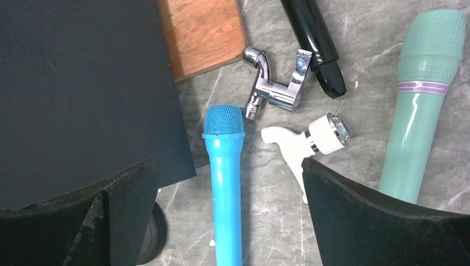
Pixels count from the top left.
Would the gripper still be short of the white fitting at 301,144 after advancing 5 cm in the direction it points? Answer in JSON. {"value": true}
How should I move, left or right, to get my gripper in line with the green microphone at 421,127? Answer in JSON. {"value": "right"}
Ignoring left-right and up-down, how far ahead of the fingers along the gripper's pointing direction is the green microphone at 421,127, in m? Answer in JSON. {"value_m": 0.056}
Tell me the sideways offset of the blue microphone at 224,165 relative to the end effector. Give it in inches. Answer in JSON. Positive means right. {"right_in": -0.4}
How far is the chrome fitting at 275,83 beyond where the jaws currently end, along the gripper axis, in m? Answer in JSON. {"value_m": 0.126}
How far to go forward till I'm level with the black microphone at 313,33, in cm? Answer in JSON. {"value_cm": 14.9}
